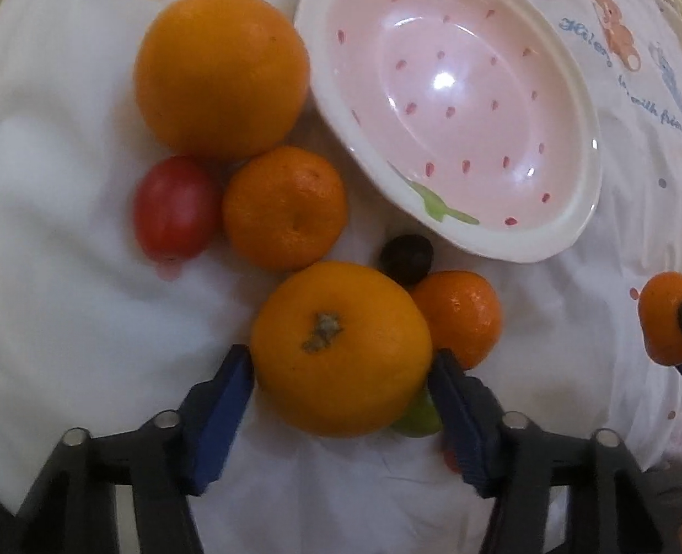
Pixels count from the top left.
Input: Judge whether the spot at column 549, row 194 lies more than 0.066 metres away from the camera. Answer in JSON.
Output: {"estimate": true}
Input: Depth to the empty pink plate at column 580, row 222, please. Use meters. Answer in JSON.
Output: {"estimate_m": 0.152}
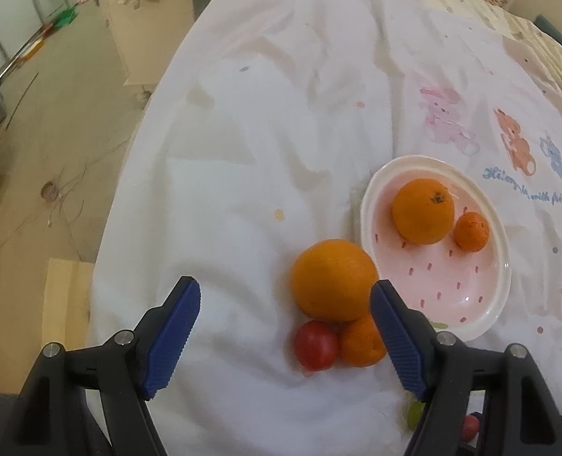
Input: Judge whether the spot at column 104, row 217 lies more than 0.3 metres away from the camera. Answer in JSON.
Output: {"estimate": true}
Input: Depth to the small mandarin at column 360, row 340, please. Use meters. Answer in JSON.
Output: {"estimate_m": 0.181}
